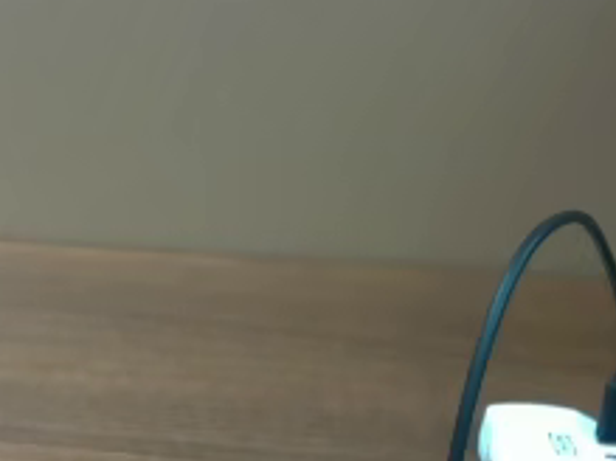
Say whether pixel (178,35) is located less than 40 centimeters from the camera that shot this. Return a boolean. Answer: False
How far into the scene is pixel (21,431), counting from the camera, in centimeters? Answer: That's 42.5 centimeters.
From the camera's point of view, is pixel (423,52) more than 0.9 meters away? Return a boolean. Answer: False
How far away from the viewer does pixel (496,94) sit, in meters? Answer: 0.612 meters from the camera.
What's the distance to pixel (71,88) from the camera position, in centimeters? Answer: Close to 59.4 centimeters.
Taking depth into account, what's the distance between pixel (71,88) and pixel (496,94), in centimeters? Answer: About 27.7 centimeters, straight-line.
